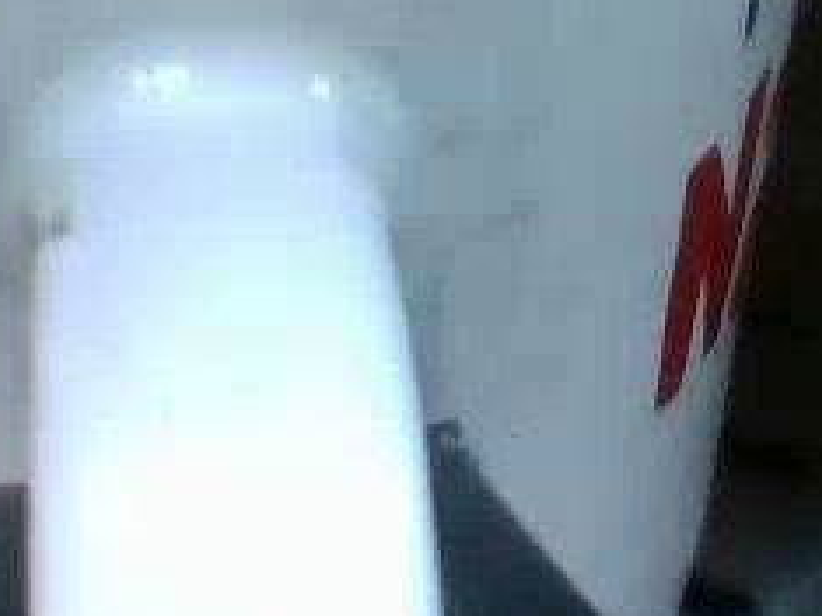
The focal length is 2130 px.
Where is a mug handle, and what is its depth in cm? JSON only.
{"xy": [232, 565], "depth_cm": 8.5}
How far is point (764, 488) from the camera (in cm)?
18.1
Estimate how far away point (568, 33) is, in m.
0.114
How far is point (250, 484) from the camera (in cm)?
8.7
